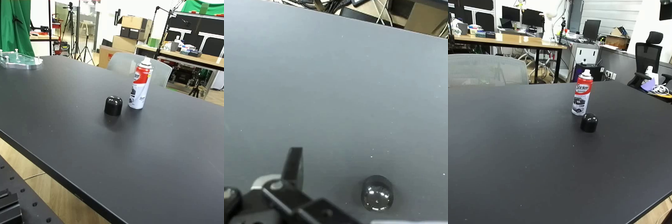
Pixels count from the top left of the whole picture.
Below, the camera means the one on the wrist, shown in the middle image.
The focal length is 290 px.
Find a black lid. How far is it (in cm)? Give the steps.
Position in the image: (377, 194)
Edges: (361, 193), (393, 193)
Size in pixels = 393 - 361 = 32 px
True size ≈ 5.0 cm
Depth = focal length · true size / size in pixels = 290 · 5.0 / 32 = 45.3 cm
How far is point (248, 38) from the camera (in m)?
0.50
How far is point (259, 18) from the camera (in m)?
0.50
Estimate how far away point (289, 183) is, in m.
0.12
